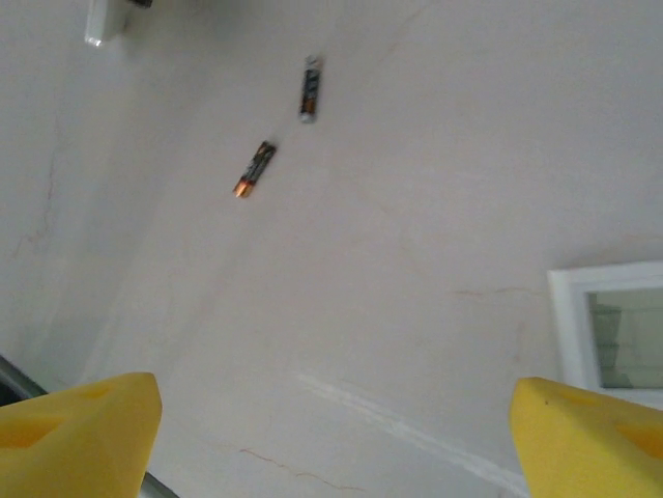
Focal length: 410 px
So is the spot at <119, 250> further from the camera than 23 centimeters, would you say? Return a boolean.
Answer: true
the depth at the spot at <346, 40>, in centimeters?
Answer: 25.9
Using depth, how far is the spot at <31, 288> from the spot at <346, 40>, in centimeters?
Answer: 41.4
